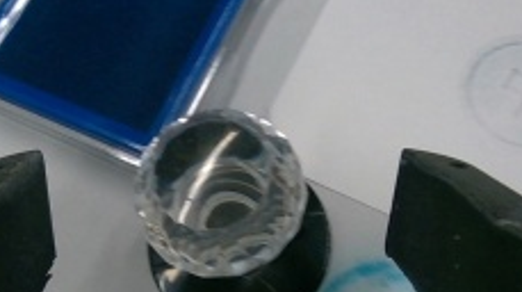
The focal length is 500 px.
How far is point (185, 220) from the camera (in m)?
0.099
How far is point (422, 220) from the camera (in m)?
0.099
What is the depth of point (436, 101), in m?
0.168
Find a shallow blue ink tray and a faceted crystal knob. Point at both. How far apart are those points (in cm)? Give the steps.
Shallow blue ink tray: pixel (94, 49), depth: about 17.2 cm
Faceted crystal knob: pixel (190, 174), depth: about 9.9 cm
Gap in the image plane: about 6.0 cm
Depth gap = 17.2 - 9.9 = 7.3 cm
Distance = sqrt(gap in the image plane^2 + depth gap^2) = sqrt(6.0^2 + 7.3^2) = 9.4 cm
